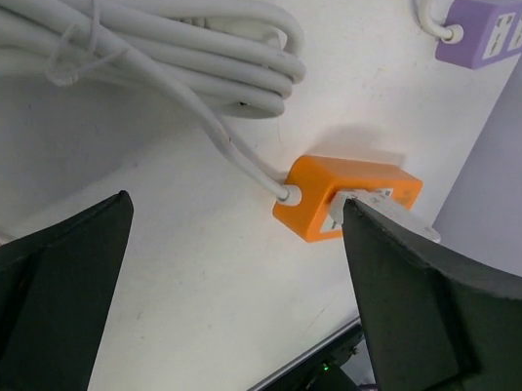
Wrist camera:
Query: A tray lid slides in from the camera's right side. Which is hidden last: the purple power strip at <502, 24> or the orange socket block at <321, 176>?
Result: the orange socket block
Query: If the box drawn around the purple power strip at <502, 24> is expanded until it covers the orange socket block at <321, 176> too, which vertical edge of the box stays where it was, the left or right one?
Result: right
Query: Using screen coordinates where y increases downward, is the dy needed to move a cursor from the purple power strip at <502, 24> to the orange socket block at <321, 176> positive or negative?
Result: positive
